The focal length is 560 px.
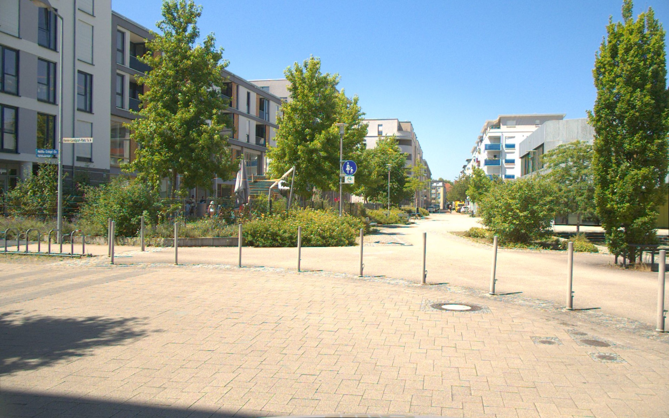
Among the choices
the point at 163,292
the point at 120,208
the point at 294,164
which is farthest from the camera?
the point at 294,164

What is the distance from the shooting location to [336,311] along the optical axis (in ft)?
26.6

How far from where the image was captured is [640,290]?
405 inches

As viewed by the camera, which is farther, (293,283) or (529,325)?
(293,283)

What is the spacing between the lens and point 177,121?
67.4ft

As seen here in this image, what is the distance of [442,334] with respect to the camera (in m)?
6.71

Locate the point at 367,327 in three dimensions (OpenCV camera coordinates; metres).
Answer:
(0.34, 1.46, 7.08)

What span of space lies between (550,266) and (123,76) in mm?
33220

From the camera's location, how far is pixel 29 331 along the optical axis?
22.3ft

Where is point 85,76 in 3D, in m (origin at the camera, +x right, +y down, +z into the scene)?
(-15.35, -7.43, 33.95)

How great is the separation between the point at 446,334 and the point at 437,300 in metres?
2.40

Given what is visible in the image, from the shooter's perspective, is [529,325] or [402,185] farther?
[402,185]

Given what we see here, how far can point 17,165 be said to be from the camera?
32.3 m

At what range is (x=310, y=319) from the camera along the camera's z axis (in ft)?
24.6

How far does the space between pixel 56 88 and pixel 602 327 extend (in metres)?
32.0

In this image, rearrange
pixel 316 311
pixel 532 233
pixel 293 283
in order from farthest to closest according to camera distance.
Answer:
pixel 532 233 → pixel 293 283 → pixel 316 311

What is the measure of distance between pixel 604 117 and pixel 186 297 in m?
11.5

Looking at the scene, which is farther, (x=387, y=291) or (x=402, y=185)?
(x=402, y=185)

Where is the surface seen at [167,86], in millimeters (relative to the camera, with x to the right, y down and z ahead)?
(-6846, -4492, 22260)

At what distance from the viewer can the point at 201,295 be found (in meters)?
9.34

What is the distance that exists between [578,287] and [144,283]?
807 cm

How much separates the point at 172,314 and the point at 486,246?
52.9ft

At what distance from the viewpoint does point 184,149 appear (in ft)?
69.6
